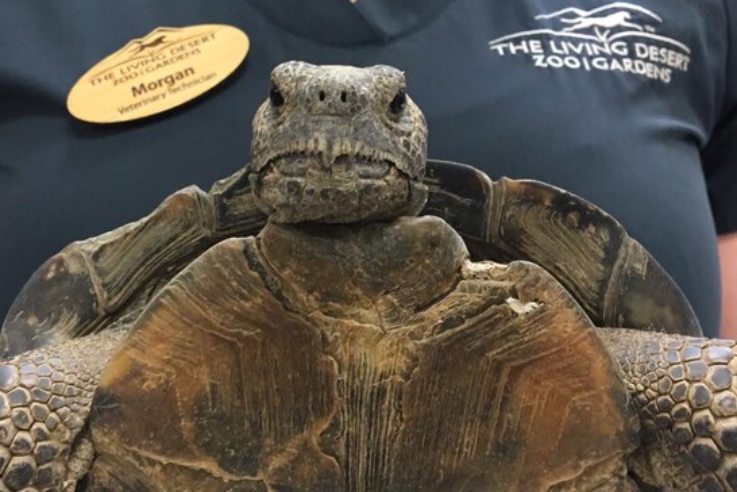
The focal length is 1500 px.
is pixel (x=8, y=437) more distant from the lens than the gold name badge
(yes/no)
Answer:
no
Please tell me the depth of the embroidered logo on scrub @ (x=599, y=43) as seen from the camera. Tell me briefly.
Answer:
58.6 centimetres, roughly.
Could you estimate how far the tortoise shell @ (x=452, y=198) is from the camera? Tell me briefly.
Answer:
Around 51.6 centimetres.
